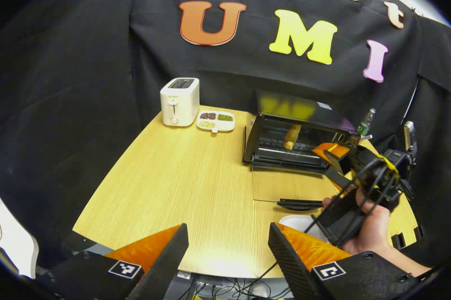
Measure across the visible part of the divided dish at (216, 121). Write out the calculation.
Real size ≈ 15.4 cm
Edges: (196, 120), (234, 123)
Apparent size = √((234 − 196)² + (123 − 120)²) = 38 px
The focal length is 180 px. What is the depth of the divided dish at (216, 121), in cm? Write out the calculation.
Distance from the camera = focal length × real size / apparent size = 180 × 15.4 / 38 = 72.9 cm
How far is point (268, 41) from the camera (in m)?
0.732
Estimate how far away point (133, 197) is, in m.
0.390
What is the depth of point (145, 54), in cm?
69.9
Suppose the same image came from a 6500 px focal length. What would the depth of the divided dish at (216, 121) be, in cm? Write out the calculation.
Distance from the camera = focal length × real size / apparent size = 6500 × 15.4 / 38 = 2634.2 cm
